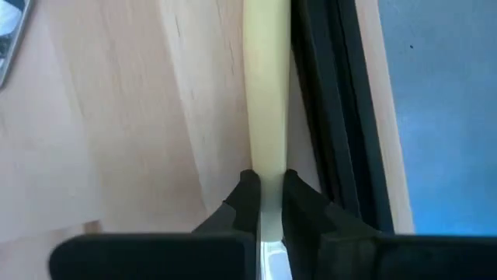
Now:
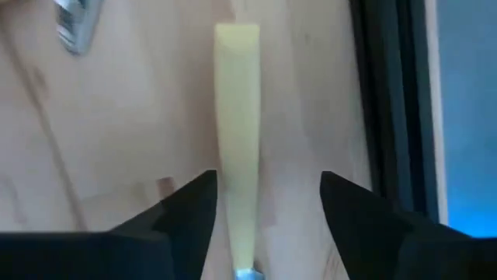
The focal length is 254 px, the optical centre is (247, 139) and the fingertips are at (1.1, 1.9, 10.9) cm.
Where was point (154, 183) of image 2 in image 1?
[80, 227]
